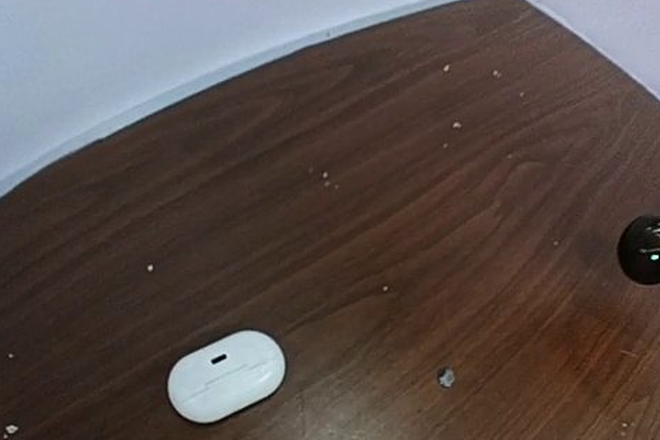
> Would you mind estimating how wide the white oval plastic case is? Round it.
4 cm
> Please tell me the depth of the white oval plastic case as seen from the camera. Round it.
24 cm
